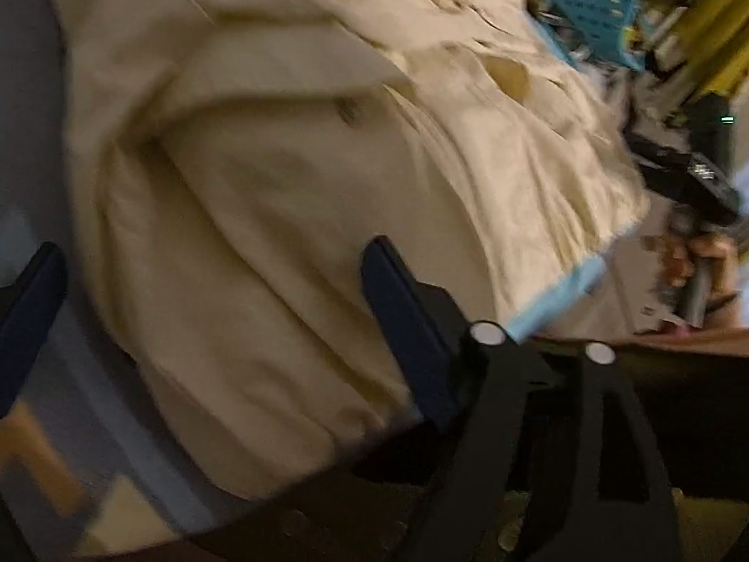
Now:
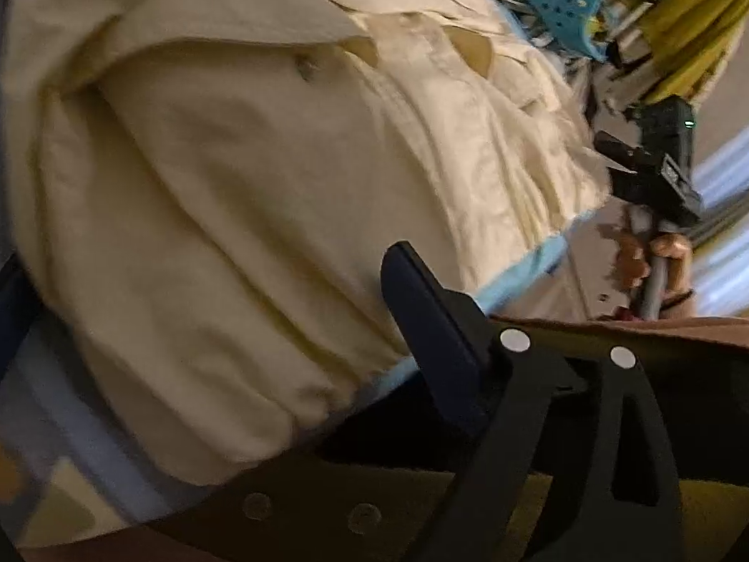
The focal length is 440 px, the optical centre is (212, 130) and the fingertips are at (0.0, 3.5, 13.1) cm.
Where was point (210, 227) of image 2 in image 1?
[262, 269]
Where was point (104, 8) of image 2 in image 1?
[159, 66]
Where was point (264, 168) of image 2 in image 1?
[311, 212]
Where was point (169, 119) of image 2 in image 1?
[223, 170]
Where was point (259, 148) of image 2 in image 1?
[306, 194]
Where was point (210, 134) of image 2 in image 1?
[262, 183]
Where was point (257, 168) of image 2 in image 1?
[305, 213]
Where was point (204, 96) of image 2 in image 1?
[255, 147]
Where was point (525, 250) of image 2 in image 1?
[561, 272]
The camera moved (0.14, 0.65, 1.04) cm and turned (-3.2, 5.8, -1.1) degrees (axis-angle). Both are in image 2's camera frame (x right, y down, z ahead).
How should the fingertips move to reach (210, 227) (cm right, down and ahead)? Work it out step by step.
Same point in image 1: (262, 269)
Lens distortion: too large to triangulate
Estimated depth ≈ 10.7 cm
Right of the camera = (x - centre x) × depth / focal length = (210 - 212) × 10.7 / 440 = 0.0 cm
Down from the camera = (y - centre y) × depth / focal length = (227 - 130) × 10.7 / 440 = 2.4 cm
From the fingertips = (right, down, depth) - fingertips = (0.0, 2.4, 10.7) - (0.0, 3.5, 13.1) = (0.0, -1.1, -2.4) cm
Is that point where the fingertips would close? maybe
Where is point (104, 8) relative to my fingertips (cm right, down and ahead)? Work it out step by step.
Same point in image 1: (159, 66)
Lens distortion: too large to triangulate
Estimated depth ≈ 11.1 cm
Right of the camera ≈ -2.9 cm
Down from the camera ≈ -3.2 cm
From the fingertips = (right, down, depth) - fingertips = (-2.9, -3.2, 11.1) - (0.0, 3.5, 13.1) = (-2.9, -6.7, -2.0) cm
Is that point where the fingertips would close? no
